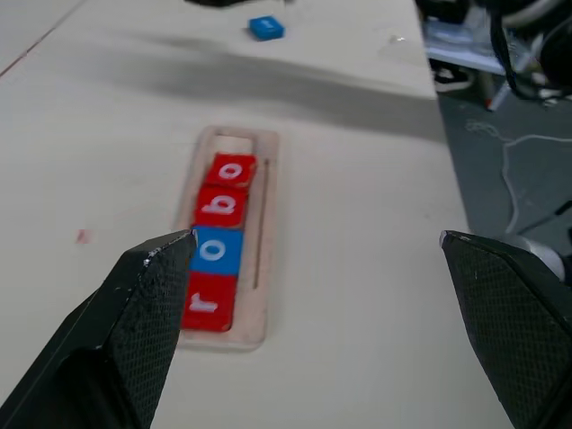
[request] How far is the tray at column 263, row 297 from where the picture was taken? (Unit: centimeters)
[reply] The tray at column 263, row 297 sits about 19.8 centimeters away.
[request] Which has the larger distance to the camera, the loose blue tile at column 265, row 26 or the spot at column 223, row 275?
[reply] The farther one is the loose blue tile at column 265, row 26.
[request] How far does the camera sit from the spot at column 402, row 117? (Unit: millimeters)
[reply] I'd say 323 millimeters.
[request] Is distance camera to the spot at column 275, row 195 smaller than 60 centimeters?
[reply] yes
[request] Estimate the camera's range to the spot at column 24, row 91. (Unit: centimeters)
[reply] It's about 26.2 centimeters away.
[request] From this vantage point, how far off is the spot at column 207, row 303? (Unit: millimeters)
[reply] It's about 185 millimeters away.
